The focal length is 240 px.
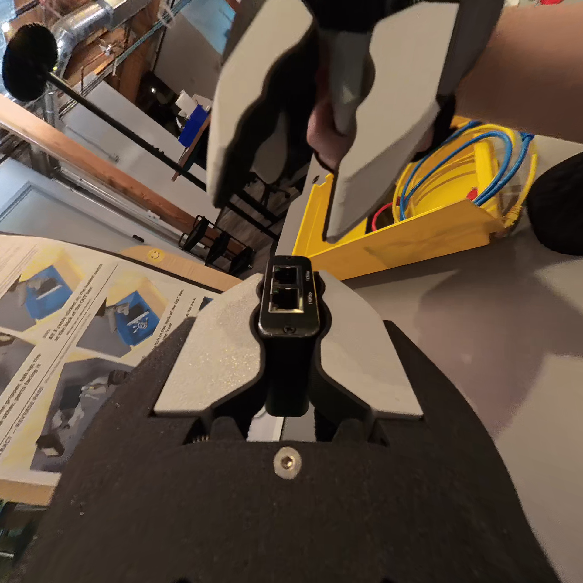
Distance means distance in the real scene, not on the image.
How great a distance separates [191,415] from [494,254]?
14.61 inches

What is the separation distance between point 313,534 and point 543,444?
27.8 cm

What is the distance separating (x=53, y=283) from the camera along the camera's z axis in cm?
34.9

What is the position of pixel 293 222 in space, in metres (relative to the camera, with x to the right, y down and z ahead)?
(0.007, -0.221, 0.779)

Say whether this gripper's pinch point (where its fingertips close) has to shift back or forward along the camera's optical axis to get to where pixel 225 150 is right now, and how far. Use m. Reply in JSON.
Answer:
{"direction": "back", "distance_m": 0.051}

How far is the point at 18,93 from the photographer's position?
135.0 centimetres

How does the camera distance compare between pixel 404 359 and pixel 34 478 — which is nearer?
pixel 404 359

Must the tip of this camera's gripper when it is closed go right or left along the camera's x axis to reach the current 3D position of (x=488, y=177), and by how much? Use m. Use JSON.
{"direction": "right", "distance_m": 0.239}

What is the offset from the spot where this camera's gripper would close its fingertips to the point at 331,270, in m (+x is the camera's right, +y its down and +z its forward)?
(0.074, -0.030, 0.300)

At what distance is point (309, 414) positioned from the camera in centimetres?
39.4

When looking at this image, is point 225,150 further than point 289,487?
Yes

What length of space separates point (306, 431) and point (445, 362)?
0.751 ft

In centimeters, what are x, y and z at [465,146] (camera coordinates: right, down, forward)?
(24.6, -20.4, 34.6)

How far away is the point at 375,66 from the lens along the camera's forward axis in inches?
3.38

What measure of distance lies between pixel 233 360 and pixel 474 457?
0.211 ft

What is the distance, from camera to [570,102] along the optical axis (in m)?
0.16

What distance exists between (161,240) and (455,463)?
179.85 inches

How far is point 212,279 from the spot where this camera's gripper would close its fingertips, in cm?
31.7

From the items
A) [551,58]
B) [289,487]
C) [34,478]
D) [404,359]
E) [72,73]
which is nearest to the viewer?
[289,487]

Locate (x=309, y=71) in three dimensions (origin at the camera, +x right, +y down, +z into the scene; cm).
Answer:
(0.8, -9.6, 10.7)

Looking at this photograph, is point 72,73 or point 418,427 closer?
point 418,427

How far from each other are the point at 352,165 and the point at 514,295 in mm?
294

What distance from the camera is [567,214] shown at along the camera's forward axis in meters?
0.25

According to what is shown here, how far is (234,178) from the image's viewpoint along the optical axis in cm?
10.1

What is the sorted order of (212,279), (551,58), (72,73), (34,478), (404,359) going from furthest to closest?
(72,73) → (212,279) → (34,478) → (551,58) → (404,359)

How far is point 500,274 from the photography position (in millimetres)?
285

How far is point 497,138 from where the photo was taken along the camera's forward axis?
1.195 feet
